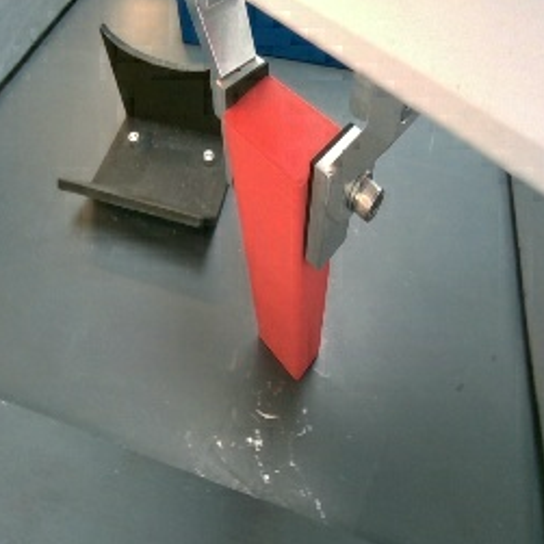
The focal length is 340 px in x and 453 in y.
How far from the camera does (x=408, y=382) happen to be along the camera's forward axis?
24.1cm

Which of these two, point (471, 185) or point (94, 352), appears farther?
point (471, 185)

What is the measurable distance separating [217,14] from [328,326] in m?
0.180

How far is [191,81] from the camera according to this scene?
291 millimetres

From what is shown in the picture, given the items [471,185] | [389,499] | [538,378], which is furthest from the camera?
[471,185]

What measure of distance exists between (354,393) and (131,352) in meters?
0.162

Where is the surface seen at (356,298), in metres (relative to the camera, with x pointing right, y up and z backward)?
(0.066, -0.015, -0.267)

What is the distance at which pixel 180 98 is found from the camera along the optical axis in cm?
30.5

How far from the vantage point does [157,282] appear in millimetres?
269

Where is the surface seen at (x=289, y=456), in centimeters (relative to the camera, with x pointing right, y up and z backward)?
(1.1, -9.0, -22.0)

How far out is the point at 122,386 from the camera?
0.236 metres

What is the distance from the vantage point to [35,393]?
0.233m

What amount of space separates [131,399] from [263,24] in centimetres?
31.3

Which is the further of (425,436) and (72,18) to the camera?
(72,18)

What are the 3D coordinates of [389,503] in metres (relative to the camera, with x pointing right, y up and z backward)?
(0.073, -0.109, -0.210)

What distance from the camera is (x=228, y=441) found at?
0.732 feet

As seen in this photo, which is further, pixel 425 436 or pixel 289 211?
pixel 425 436

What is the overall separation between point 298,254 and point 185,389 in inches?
5.04

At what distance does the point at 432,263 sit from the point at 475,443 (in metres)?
0.106

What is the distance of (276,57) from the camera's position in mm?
387

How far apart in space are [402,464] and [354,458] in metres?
0.031

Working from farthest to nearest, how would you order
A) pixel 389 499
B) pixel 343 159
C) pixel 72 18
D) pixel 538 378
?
1. pixel 72 18
2. pixel 538 378
3. pixel 389 499
4. pixel 343 159

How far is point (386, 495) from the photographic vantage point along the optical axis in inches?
8.36
